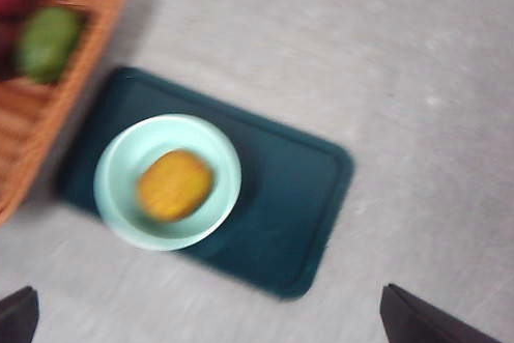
how wide the orange fruit near (175, 184) is (centimetres)?
I'd put it at 7.2 centimetres.
depth of the orange fruit near (175, 184)
[centimetres]
The depth is 41.4 centimetres.
What's the camera's distance to the dark flat plate near (294, 201) (centimetres)?
45.2 centimetres.
